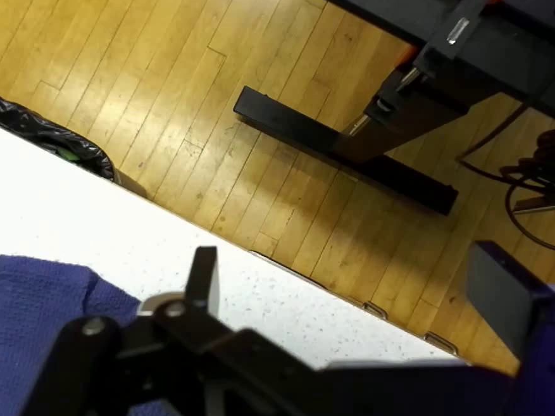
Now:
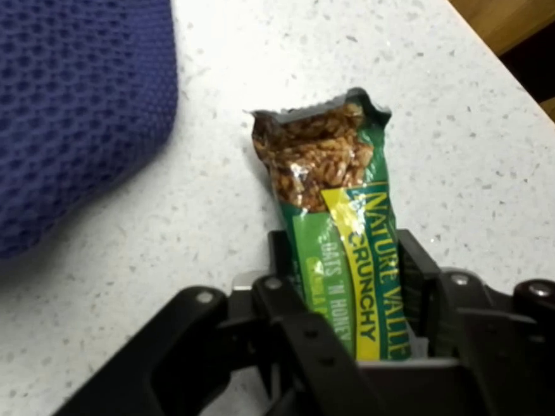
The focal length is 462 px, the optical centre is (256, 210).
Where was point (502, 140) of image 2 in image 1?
[335, 326]
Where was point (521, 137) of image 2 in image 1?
[343, 321]
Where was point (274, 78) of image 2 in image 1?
hidden
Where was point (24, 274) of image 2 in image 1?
out of view
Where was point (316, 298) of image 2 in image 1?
out of view
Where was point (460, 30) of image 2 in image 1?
[296, 283]
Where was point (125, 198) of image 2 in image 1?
out of view
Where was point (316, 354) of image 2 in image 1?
on the gripper
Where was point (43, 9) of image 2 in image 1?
hidden
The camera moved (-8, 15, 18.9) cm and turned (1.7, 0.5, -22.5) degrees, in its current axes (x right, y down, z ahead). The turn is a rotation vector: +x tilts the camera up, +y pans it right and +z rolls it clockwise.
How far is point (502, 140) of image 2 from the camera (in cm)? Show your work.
Match in image 1: (335, 326)
Lens distortion: small
With the camera's turn undone = (335, 326) rotated by (-1.7, -0.5, 22.5) degrees = (278, 361)
Shift in x = 278 - 502 = -224 px
Pixels from centre = 278 - 256 = 22 px
Depth = (focal length · move right - pixels from centre · move ahead) / shift = (462 · (-8) - 22 · 18.9) / (-224) = (-3696 - 415.8) / (-224) = -4111.8 / (-224) = 18.4 cm
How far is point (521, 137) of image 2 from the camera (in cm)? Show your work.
Match in image 1: (343, 321)
Lens distortion: small
With the camera's turn undone = (343, 321) rotated by (-1.7, -0.5, 22.5) degrees = (288, 359)
Shift in x = 288 - 521 = -233 px
Pixels from centre = 288 - 256 = 32 px
Depth = (focal length · move right - pixels from centre · move ahead) / shift = (462 · (-8) - 32 · 18.9) / (-233) = (-3696 - 604.8) / (-233) = -4300.8 / (-233) = 18.5 cm
